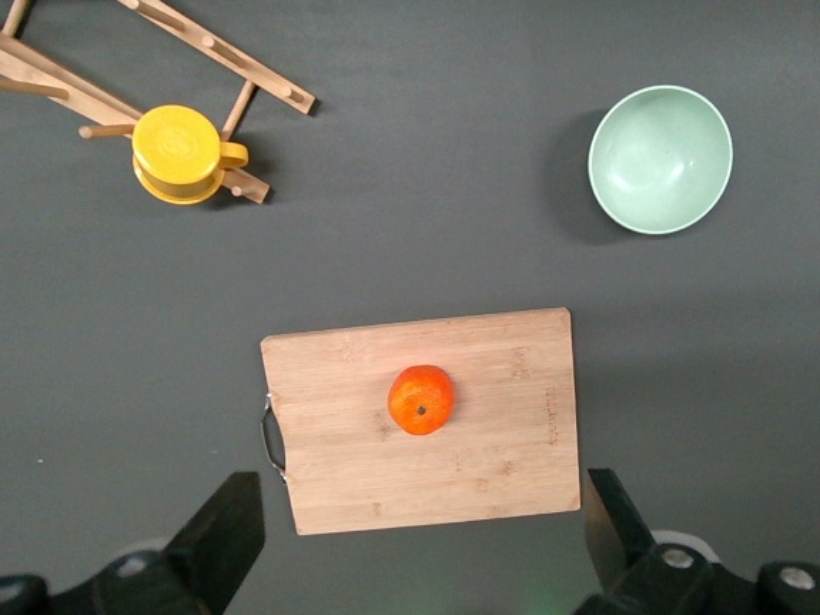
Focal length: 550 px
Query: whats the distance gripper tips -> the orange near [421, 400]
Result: 38.3 centimeters
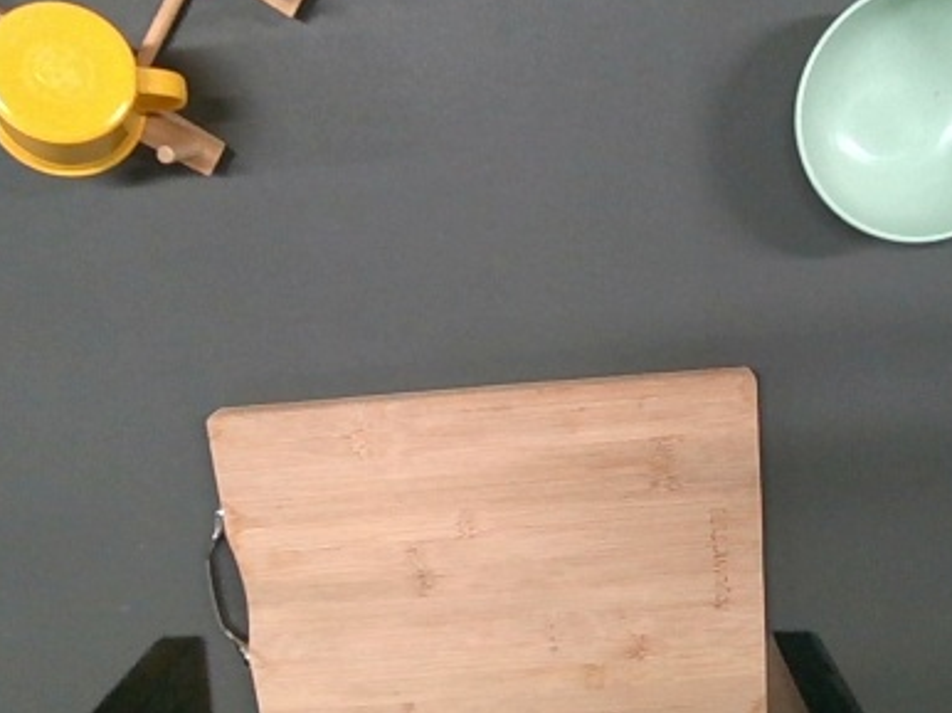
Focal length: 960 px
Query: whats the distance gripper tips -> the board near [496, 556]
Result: 43.7 centimeters
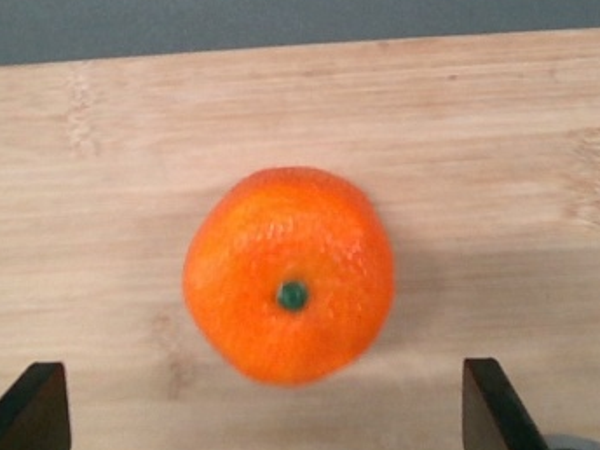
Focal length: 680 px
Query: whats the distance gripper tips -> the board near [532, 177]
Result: 13.1 centimeters
